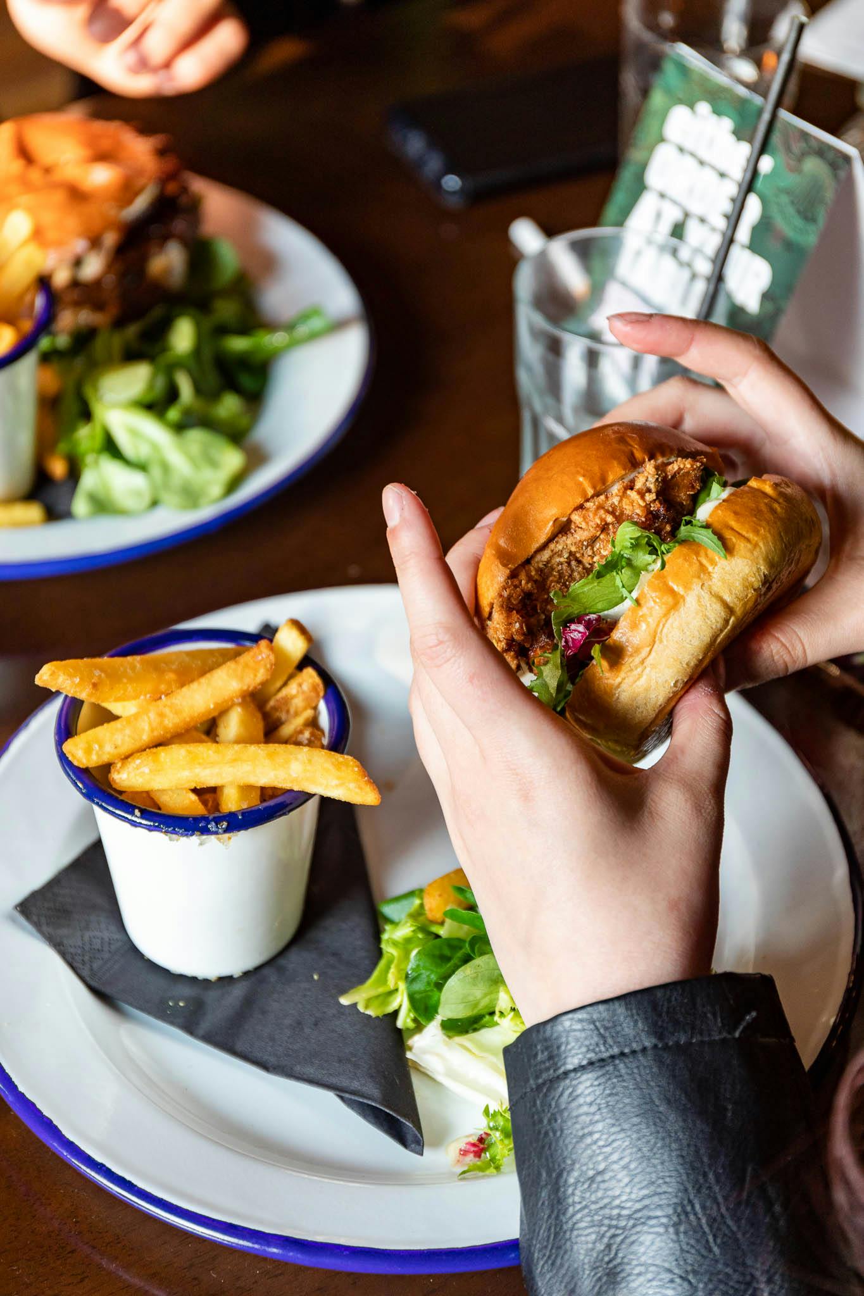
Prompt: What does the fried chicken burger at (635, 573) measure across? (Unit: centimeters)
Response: Around 9.6 cm across.

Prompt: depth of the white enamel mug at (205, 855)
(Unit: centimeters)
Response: Estimated at 52.0 cm.

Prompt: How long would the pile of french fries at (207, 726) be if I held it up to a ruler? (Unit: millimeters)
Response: Approximately 97 mm.

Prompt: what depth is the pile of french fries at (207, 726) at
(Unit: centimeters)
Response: Estimated at 55.1 cm.

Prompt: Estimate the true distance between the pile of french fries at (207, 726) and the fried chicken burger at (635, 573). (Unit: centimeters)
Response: I'd say 13.8 cm.

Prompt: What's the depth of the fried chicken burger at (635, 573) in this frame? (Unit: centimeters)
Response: Looks like 51.8 cm.

